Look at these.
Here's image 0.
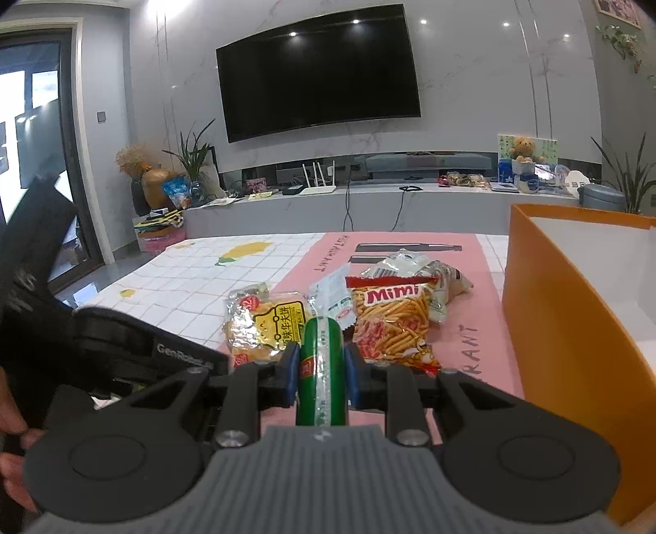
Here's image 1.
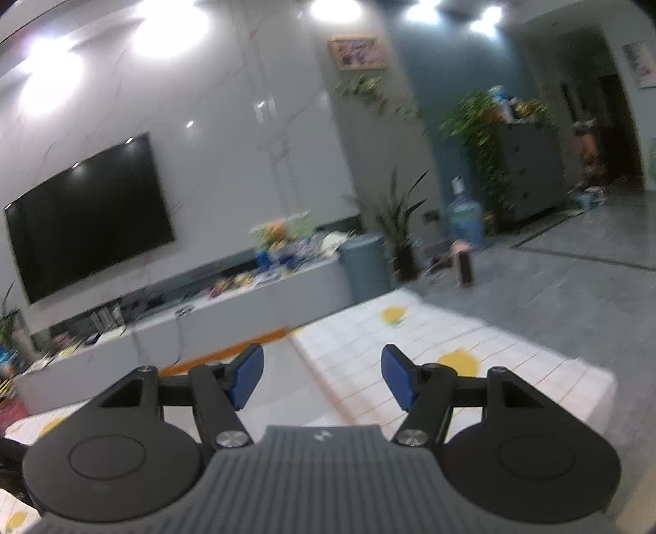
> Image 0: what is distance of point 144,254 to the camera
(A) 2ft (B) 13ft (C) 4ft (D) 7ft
D
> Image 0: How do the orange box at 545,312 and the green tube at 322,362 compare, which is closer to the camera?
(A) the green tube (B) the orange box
A
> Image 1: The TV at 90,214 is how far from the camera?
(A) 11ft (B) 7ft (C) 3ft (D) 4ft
D
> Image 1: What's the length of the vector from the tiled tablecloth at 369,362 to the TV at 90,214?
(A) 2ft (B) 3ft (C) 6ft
C
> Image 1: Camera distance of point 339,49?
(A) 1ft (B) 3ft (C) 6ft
C
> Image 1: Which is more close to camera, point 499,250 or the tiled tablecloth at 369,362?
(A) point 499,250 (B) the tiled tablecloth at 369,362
B
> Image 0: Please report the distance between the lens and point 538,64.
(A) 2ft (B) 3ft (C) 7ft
B
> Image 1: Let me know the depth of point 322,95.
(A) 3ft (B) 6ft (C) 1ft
B
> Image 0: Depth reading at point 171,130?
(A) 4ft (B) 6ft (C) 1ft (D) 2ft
B
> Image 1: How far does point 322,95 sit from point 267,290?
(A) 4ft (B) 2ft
A
